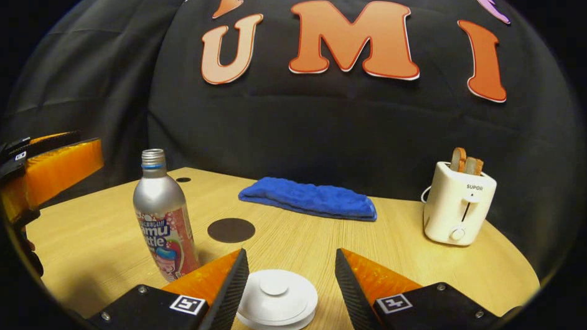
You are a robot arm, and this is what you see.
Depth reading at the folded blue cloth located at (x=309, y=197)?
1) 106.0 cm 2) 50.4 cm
2
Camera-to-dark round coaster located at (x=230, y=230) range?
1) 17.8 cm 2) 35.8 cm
2
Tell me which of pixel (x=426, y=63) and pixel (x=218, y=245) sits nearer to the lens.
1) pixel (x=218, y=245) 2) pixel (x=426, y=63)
1
